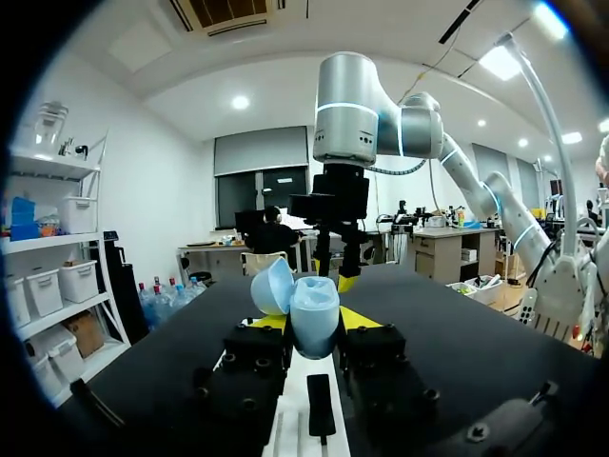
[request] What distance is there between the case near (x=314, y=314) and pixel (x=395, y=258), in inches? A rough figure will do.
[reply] 103 in.
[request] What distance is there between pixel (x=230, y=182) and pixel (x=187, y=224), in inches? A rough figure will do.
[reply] 38 in.
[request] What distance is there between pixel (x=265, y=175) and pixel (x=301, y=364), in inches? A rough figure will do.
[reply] 119 in.
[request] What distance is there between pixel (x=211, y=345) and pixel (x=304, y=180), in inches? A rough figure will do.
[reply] 113 in.
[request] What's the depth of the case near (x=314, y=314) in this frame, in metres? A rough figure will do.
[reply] 0.09 m.
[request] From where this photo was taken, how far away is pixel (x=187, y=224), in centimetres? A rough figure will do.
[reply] 248 cm.
